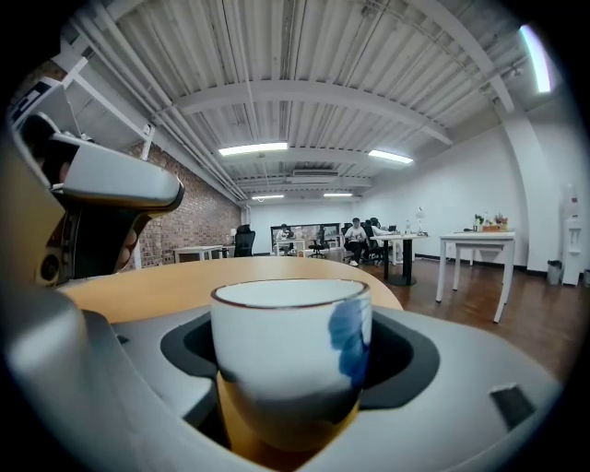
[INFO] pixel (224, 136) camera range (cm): 219
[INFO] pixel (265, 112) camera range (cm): 178
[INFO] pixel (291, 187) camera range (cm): 443
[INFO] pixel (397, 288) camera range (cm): 152
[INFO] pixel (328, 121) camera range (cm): 201
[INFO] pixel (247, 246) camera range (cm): 248
